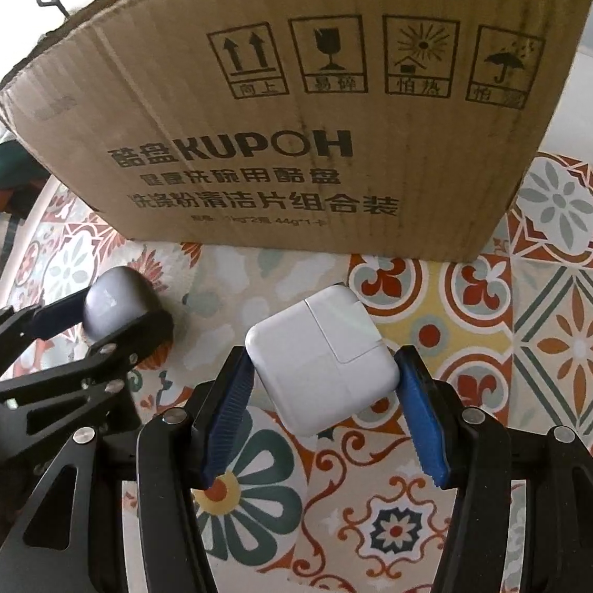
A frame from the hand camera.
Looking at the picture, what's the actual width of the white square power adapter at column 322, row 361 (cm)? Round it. 4 cm
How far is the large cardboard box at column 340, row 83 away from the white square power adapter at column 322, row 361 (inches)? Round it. 3 in
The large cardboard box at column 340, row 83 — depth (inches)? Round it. 3 in
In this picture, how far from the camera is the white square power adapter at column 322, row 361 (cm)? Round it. 10 cm
